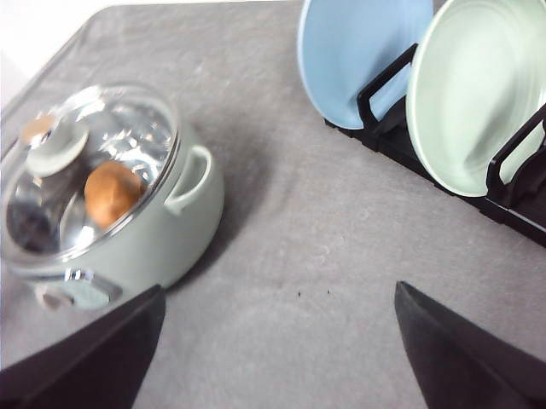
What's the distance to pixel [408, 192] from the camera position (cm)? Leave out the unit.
45.0
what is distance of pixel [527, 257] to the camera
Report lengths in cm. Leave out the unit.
37.5
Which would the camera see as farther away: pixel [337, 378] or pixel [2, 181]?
pixel [2, 181]
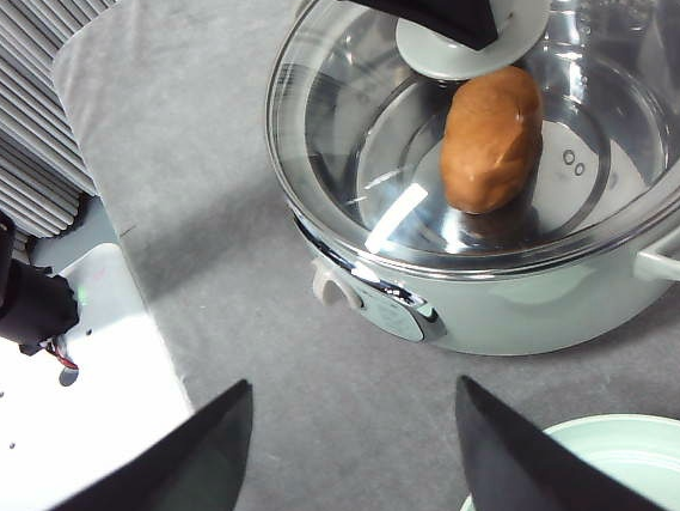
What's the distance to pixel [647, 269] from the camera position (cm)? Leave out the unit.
23.1
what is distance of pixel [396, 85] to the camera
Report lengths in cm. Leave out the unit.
39.2
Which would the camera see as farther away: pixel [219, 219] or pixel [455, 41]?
pixel [219, 219]
